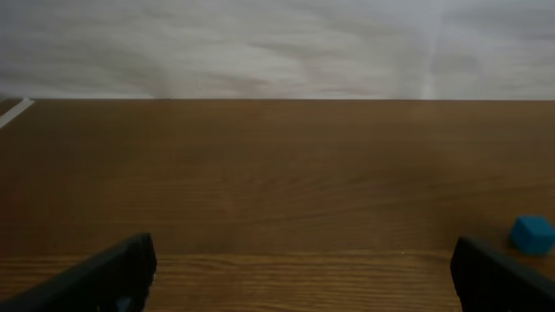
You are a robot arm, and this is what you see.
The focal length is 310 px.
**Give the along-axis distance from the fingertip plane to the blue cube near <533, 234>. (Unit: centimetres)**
16.9 centimetres

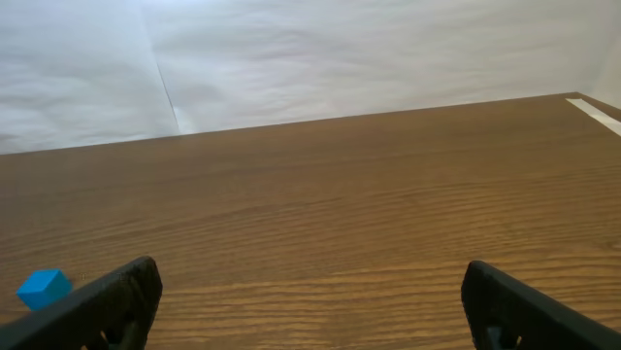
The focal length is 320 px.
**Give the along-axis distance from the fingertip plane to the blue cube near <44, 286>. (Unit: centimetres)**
13.7 centimetres

